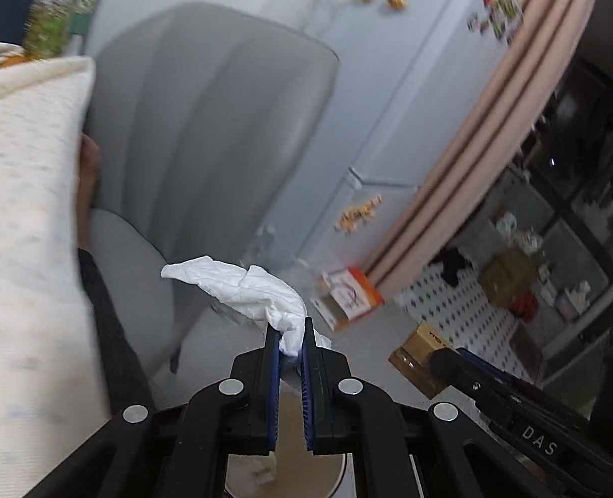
The distance from the camera to the white tissue @ (247,287) comes out to 13.1 cm.
Measured point to point, pixel (399,192) and the white tissue @ (247,287) are 106.4 cm apart.
When pixel (376,189) and pixel (198,21) are compared by camera distance, the farther is pixel (376,189).
Relative to the camera, pixel (399,192) sits at a depth of 110.2 cm.
Depth comparison of pixel (423,372) and pixel (246,386): the farther is pixel (423,372).
The distance between the lens and pixel (154,426) is 6.0 cm.
The range from the camera to pixel (514,114) is 86.2 cm.
